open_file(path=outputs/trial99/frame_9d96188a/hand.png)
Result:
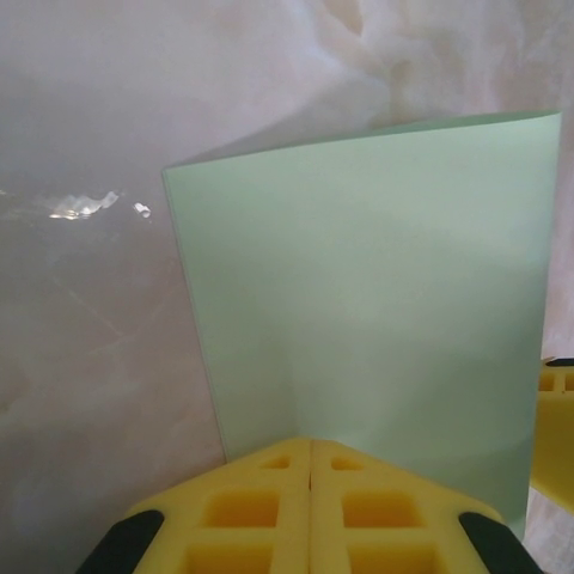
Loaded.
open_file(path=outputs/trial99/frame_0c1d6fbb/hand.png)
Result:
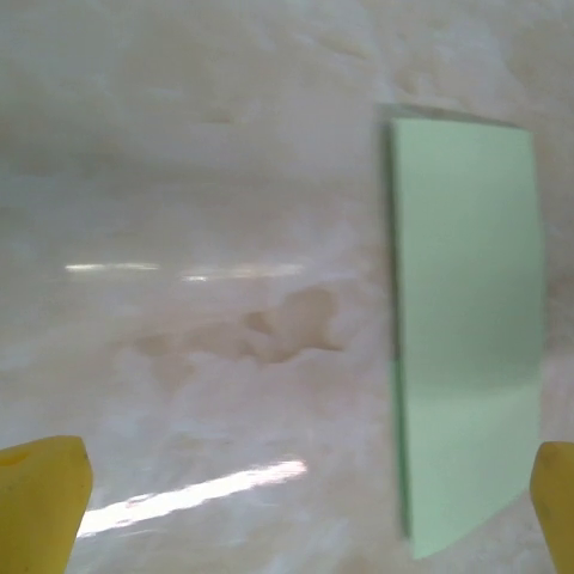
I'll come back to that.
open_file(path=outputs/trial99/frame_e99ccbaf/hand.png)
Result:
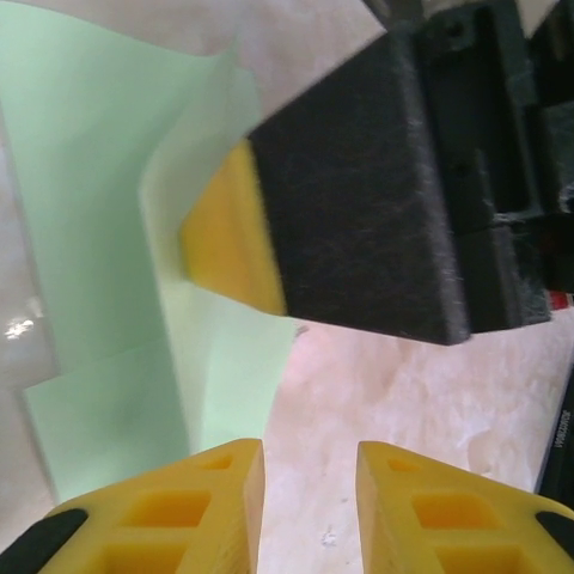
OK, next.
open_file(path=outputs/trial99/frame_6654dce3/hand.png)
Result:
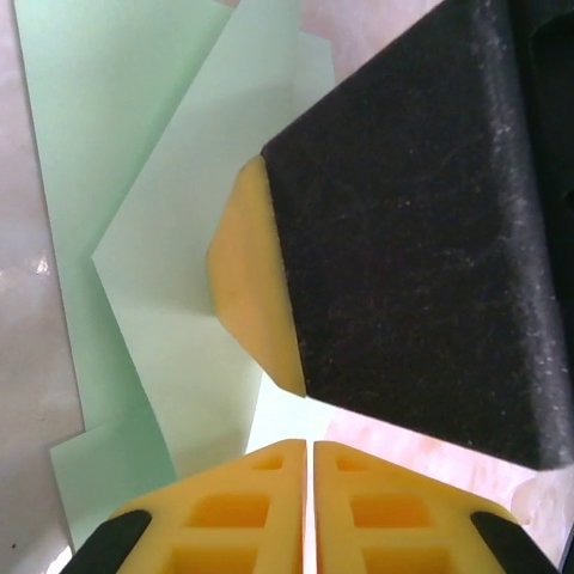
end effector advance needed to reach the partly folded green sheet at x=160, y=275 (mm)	29
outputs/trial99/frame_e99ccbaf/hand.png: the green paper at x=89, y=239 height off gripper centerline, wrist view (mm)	28 up
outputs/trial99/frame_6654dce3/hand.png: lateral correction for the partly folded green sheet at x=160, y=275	left
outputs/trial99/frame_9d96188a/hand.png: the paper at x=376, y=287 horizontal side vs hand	right
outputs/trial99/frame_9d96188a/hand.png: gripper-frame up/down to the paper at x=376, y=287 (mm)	36 up
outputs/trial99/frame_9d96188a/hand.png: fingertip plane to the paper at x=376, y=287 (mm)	6
